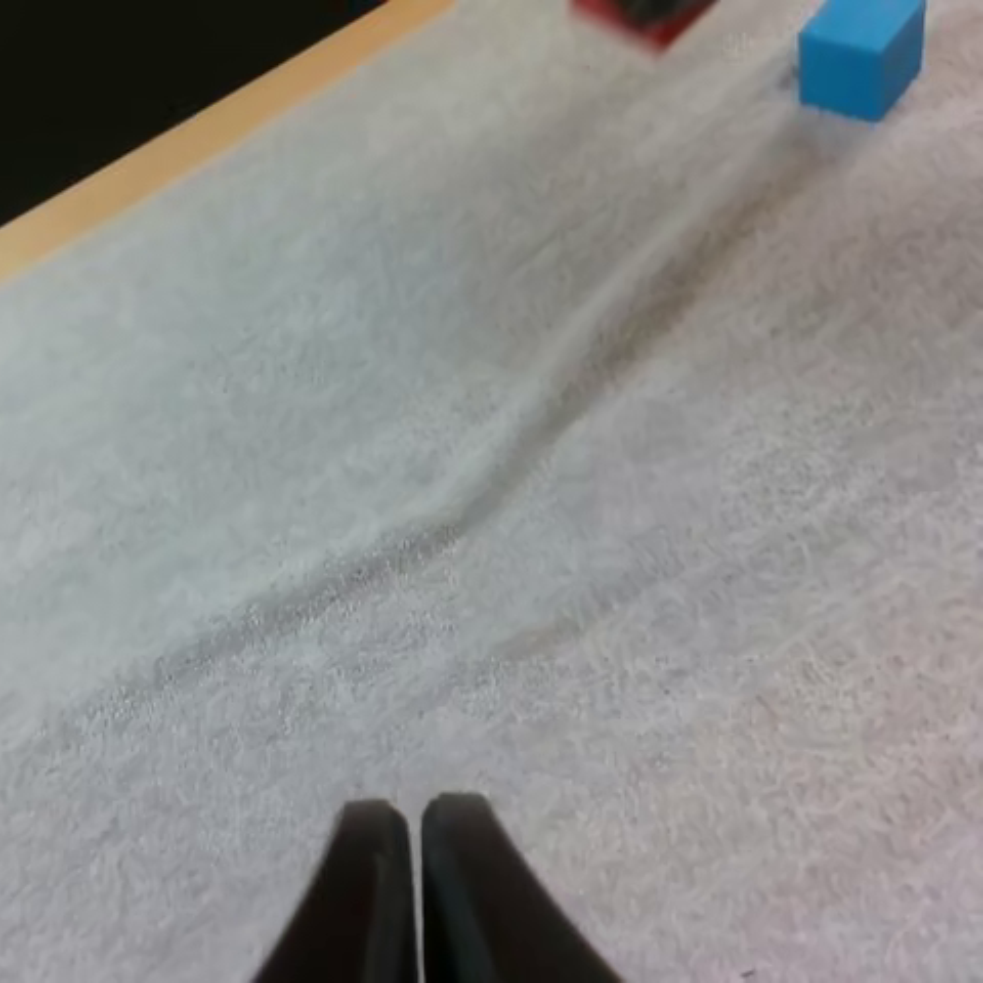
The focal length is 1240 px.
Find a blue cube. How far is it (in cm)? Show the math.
Position in the image: (863, 46)
Edge pixels: (801, 60), (922, 60)
Size in pixels = 922 - 801 = 121 px
Physical size ≈ 5.3 cm
Distance = focal length · physical size / size in pixels = 1240 · 5.3 / 121 = 54.3 cm
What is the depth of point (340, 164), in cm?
66.2
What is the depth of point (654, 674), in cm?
45.1
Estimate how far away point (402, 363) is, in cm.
57.1
